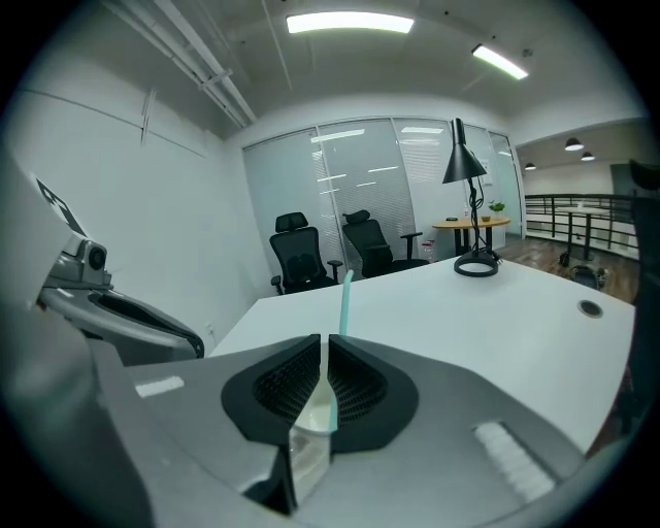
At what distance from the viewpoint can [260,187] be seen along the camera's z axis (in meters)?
1.89

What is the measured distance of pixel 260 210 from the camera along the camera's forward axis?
1.96 meters

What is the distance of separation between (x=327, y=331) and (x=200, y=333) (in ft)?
4.46

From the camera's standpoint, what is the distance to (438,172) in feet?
5.99

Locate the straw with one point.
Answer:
[345,298]

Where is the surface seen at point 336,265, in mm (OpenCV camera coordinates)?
(70, 43, 1412)

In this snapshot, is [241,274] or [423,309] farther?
[241,274]

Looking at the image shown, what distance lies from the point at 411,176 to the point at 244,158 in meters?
2.34

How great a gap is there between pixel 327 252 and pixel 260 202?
1136mm

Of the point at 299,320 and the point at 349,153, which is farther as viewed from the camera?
the point at 349,153

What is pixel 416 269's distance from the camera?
0.51 m

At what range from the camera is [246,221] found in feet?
6.39

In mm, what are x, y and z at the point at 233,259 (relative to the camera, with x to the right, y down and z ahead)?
(-1165, -18, 1733)

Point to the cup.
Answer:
[306, 438]

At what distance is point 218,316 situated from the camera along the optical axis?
1.27 metres

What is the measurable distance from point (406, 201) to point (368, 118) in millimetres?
1291

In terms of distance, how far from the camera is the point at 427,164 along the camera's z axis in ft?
5.93

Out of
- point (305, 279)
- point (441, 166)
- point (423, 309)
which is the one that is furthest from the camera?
point (441, 166)

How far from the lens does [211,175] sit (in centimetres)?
147.8
